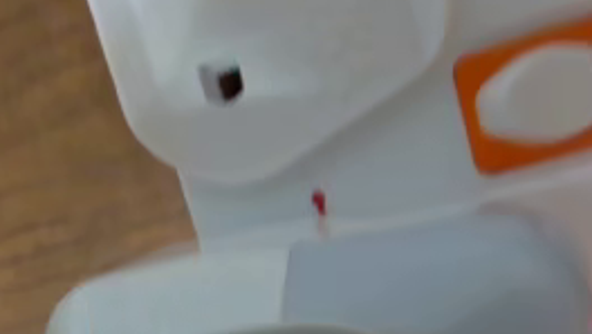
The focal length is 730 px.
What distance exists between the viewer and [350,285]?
0.242 ft

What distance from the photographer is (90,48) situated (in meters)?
0.143

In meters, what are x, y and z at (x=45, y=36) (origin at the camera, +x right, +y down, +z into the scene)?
(-0.050, -0.026, 0.145)

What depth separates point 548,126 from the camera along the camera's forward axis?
0.094m

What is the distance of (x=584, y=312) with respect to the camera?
0.247 feet

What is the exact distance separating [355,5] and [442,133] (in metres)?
0.020

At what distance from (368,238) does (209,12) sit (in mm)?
43

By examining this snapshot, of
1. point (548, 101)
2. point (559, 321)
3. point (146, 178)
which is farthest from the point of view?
point (146, 178)

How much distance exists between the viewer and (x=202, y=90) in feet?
0.346

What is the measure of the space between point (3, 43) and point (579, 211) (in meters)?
0.114

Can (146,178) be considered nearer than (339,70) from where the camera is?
No

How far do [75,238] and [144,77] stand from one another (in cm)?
5.7

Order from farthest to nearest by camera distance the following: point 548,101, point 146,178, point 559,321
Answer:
1. point 146,178
2. point 548,101
3. point 559,321

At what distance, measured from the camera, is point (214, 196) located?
10.9 cm

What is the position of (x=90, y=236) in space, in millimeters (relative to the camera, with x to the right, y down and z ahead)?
(-43, 14, 149)

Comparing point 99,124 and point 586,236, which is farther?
point 99,124

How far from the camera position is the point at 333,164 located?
0.101m

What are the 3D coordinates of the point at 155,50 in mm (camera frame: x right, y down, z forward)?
(-21, -17, 107)

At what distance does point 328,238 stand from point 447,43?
31mm

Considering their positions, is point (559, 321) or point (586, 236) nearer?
point (559, 321)

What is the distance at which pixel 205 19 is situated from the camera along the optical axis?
0.104 metres

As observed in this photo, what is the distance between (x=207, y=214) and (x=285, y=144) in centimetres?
1.8

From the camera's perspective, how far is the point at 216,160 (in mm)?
106
